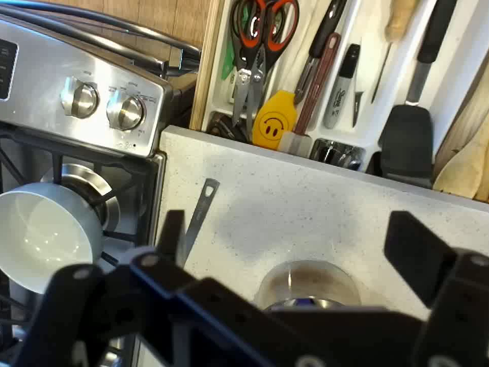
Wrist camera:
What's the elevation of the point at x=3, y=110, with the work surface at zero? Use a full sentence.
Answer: Measured up from the work surface, the point at x=3, y=110 is at 1.1 in.
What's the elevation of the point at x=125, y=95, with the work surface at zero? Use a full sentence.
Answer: The point at x=125, y=95 is 0.7 in above the work surface.
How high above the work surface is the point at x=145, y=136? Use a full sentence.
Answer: Relative to the work surface, the height of the point at x=145, y=136 is 0.9 in.
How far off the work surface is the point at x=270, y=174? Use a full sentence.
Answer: Measured up from the work surface, the point at x=270, y=174 is at 0.0 in.
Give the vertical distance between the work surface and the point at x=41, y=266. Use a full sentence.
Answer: The point at x=41, y=266 is 2.9 in above the work surface.
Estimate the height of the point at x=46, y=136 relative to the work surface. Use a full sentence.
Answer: The point at x=46, y=136 is 1.0 in above the work surface.
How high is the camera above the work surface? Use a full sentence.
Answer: The lens's height over the work surface is 20.3 in.
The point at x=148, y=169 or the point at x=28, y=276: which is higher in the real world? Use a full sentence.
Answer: Of the point at x=148, y=169 and the point at x=28, y=276, the point at x=28, y=276 is higher.
